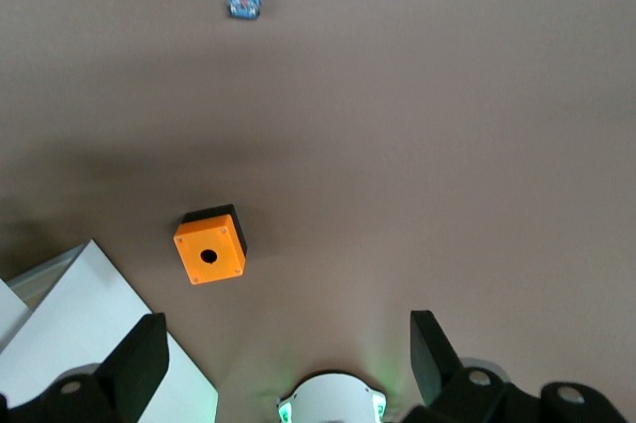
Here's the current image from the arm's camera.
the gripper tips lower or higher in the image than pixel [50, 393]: higher
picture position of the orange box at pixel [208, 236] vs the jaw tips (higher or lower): higher
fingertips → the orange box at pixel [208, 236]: 0.387 m
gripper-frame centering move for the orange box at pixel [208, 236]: left 0.124 m, then down 0.070 m
